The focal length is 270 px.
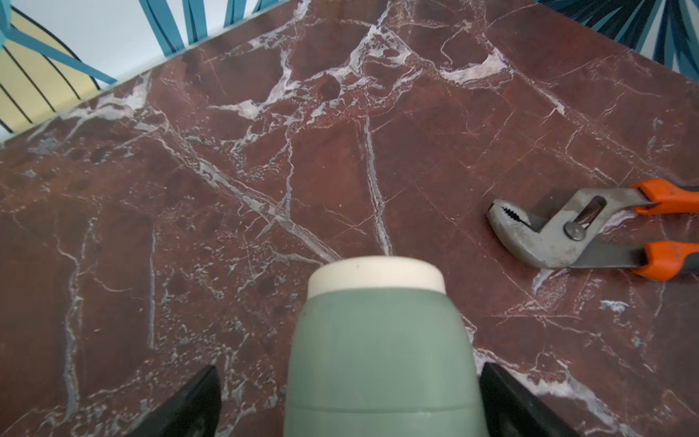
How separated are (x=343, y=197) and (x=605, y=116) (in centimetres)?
22.0

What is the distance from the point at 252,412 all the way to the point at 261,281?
2.41 inches

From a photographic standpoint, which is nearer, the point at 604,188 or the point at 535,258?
the point at 535,258

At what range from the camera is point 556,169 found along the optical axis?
0.635 ft

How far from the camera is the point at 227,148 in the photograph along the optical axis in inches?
7.95

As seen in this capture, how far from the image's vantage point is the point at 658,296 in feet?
0.512

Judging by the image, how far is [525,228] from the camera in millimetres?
158

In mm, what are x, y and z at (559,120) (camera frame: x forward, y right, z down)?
(213, 166, -72)

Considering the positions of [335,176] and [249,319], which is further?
[335,176]

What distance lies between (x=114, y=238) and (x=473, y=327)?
223 mm

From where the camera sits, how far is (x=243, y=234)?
17.3 centimetres

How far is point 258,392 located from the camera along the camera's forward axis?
13.7cm

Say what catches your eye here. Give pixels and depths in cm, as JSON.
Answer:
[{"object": "pencil sharpener", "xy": [383, 357], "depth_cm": 6.8}]

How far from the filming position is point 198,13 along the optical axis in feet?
0.893

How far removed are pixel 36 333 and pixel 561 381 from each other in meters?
0.282

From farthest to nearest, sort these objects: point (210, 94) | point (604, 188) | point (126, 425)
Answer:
point (210, 94)
point (604, 188)
point (126, 425)

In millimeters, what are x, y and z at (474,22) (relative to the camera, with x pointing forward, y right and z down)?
(268, 124, -181)

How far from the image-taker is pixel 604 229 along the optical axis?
0.174 m
